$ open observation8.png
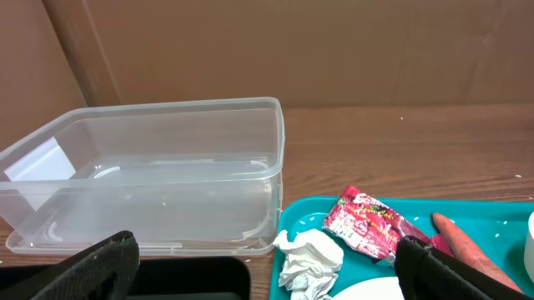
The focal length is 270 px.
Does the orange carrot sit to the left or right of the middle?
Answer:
Right.
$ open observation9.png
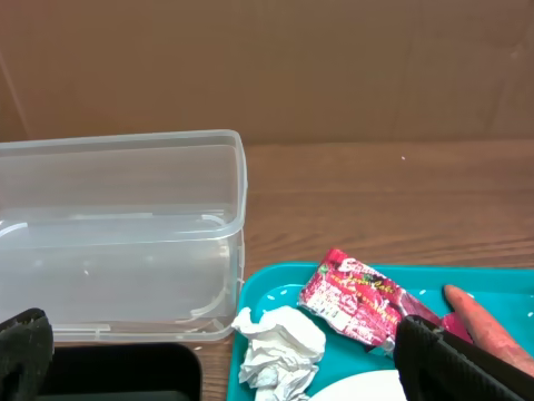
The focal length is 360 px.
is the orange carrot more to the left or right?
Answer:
Right.
